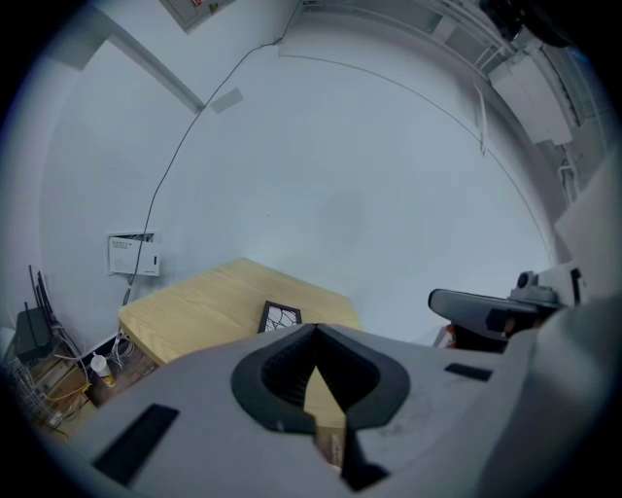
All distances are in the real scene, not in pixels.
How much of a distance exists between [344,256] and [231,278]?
50.5 centimetres

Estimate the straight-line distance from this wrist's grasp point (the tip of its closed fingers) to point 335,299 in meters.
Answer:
0.585

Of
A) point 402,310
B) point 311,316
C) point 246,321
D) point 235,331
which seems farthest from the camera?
point 402,310

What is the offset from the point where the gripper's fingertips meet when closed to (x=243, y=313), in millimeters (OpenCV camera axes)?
(-186, 114, 230)

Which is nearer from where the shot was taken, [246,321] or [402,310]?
[246,321]

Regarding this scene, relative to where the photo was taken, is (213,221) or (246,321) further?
(213,221)

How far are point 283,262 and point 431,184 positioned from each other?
0.912 meters

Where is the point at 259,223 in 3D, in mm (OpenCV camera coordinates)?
(-260, -127, 696)

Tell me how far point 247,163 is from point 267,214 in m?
0.295

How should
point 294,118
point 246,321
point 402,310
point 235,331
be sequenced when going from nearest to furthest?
point 235,331 → point 246,321 → point 294,118 → point 402,310

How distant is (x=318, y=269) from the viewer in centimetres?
72.0

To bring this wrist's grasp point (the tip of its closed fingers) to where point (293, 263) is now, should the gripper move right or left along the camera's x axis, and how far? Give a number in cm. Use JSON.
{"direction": "left", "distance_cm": 10.0}

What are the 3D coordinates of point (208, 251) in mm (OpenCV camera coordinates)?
(-582, 15, 719)

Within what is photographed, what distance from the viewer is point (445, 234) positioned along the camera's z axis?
67.9 centimetres

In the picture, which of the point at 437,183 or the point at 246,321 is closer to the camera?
the point at 246,321

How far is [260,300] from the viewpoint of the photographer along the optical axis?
43.1 centimetres

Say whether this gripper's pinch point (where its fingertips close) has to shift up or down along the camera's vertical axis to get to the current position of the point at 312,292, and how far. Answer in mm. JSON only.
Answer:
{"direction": "down", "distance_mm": 140}

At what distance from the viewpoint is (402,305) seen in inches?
29.05

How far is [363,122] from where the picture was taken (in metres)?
0.613

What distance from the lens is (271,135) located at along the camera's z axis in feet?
2.083

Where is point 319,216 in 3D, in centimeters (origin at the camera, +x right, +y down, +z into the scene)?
(3.2, -15.5, 68.7)

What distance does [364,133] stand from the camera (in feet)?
2.046

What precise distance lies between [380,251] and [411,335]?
628mm

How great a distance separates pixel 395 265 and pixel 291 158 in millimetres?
760

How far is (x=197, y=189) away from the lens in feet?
2.205

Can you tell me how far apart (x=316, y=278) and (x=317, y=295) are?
11.4 cm

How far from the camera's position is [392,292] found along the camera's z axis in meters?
0.728
